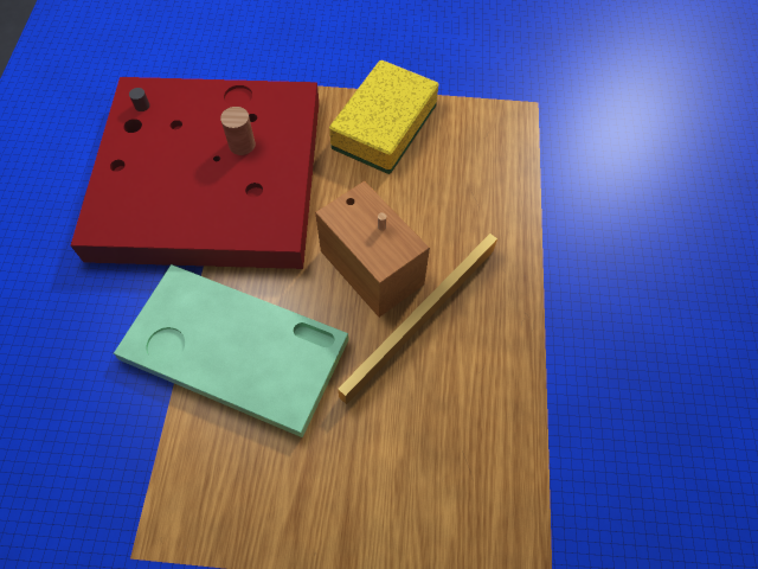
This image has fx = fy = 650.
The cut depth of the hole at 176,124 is 1 cm.
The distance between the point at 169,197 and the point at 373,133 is 20 cm.
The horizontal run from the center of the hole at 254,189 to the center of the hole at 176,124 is 12 cm.
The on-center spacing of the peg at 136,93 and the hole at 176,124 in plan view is 5 cm.
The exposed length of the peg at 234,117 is 4 cm.
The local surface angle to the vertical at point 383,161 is 1 deg.
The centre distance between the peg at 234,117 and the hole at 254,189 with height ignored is 6 cm.
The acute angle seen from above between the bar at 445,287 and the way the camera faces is 41 deg.
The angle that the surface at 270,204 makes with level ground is 0 deg.
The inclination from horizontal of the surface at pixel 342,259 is 90 deg.
